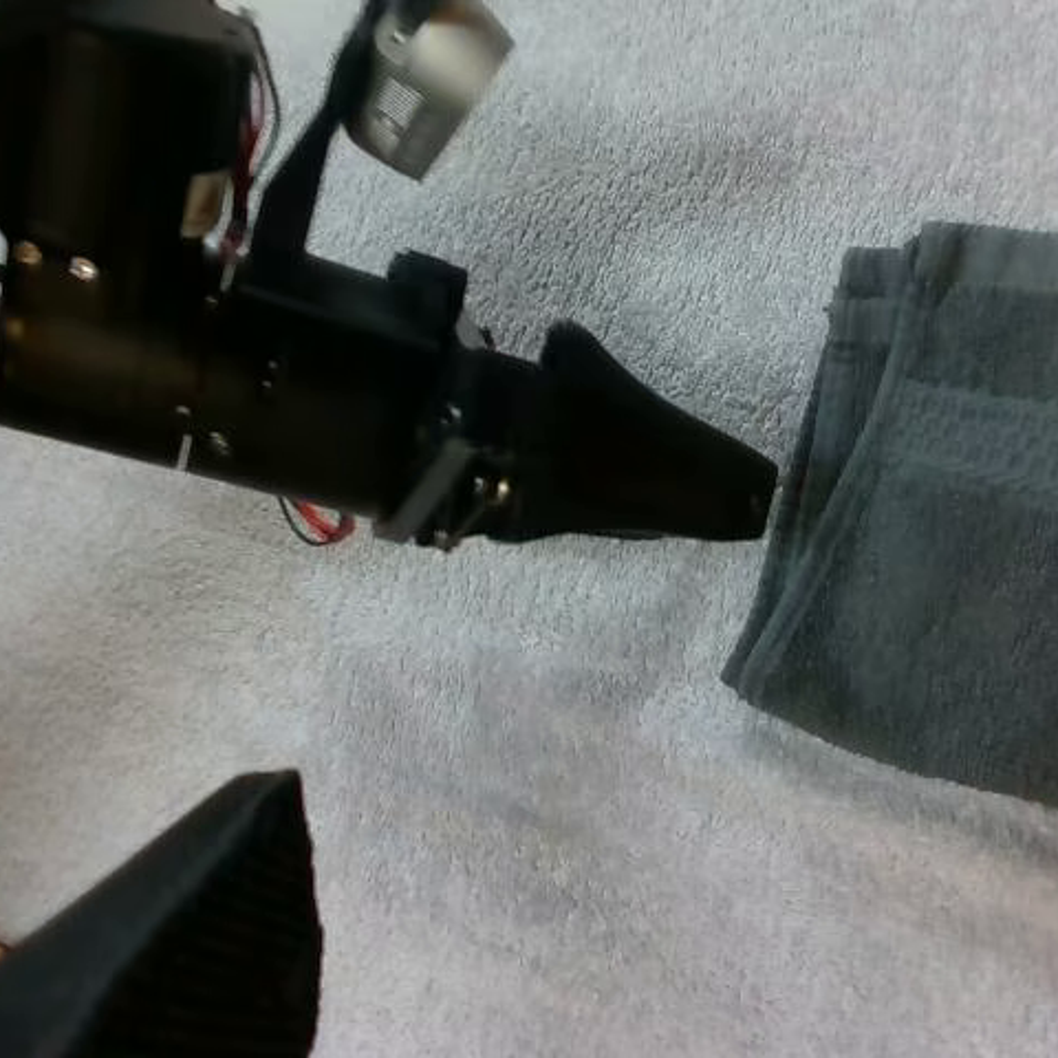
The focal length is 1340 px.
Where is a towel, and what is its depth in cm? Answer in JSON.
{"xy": [1045, 574], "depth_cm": 37.9}
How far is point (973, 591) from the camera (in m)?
0.387
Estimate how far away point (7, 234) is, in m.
0.261
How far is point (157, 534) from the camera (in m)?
0.554
